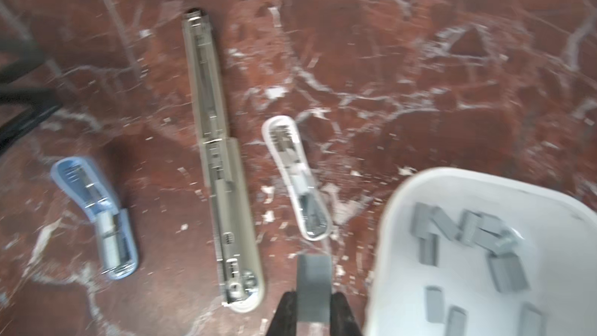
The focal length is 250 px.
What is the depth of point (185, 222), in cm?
25.0
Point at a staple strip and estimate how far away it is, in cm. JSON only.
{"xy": [313, 281], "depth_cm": 9.5}
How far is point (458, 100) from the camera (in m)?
0.269
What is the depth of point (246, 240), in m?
0.233
